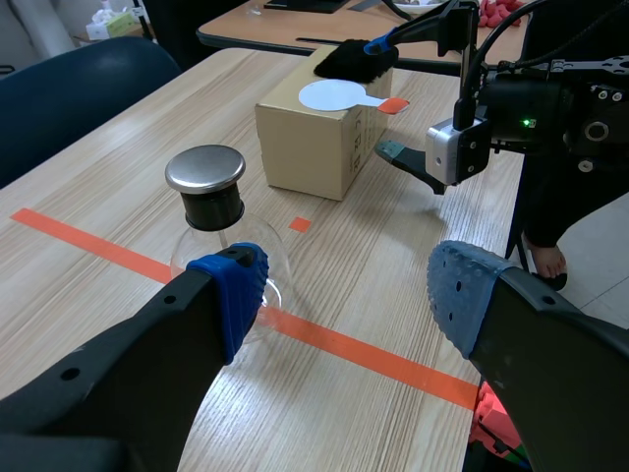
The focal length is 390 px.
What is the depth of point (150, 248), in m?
0.41
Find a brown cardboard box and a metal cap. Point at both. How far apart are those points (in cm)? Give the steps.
Brown cardboard box: pixel (315, 151), depth ≈ 40.6 cm
Metal cap: pixel (203, 169), depth ≈ 23.6 cm
Offset across the image ≈ 8.5 cm
Depth offset = 40.6 − 23.6 = 17.0 cm
Total distance = √(offset across the image² + depth offset²) = √(8.5² + 17.0²) = 19.0 cm
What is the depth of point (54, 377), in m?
0.07
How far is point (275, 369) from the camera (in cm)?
30.9
